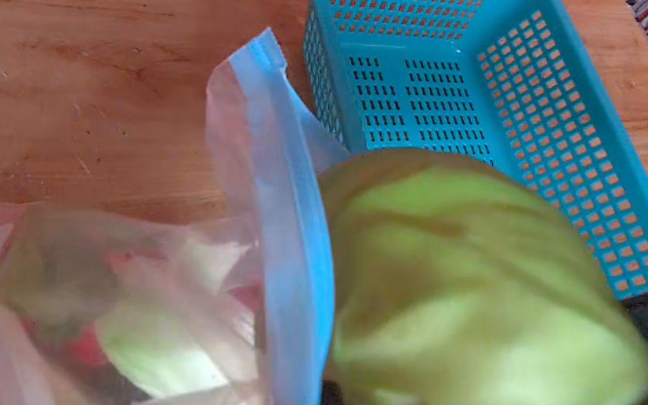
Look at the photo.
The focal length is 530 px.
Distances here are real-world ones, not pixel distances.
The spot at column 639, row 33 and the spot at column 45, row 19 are 740 mm apart.
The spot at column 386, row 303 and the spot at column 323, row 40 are 283 mm apart.
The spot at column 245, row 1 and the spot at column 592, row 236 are 362 mm apart.
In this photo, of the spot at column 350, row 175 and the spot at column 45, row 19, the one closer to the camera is the spot at column 350, row 175.
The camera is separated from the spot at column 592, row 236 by 467 mm.
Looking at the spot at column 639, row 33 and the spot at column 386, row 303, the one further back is the spot at column 639, row 33.
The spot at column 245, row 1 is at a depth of 475 mm.
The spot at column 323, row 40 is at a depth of 358 mm.
